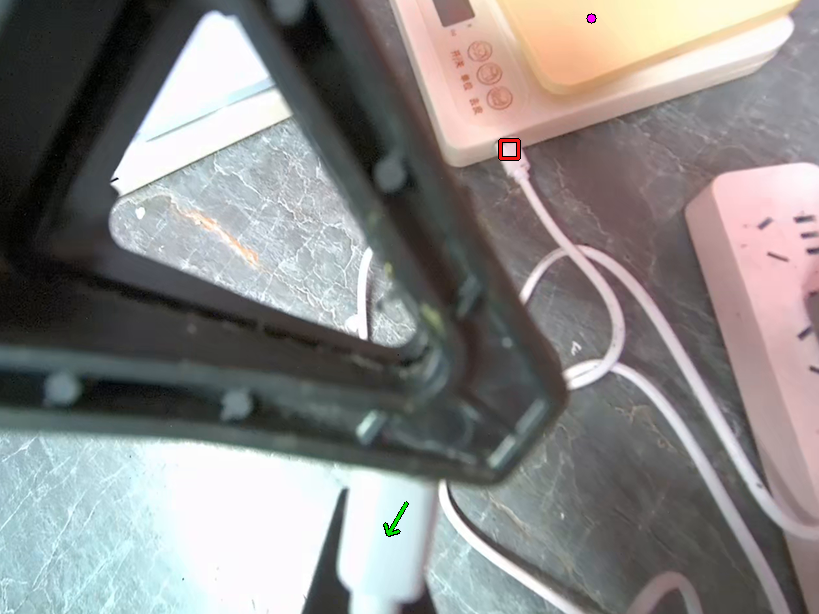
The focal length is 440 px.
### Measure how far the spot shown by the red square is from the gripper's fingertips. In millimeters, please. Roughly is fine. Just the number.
175

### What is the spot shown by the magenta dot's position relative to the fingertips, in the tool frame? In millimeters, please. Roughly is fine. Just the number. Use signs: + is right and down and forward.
+111, -93, +178

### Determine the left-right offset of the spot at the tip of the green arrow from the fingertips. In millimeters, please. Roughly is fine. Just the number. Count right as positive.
+4

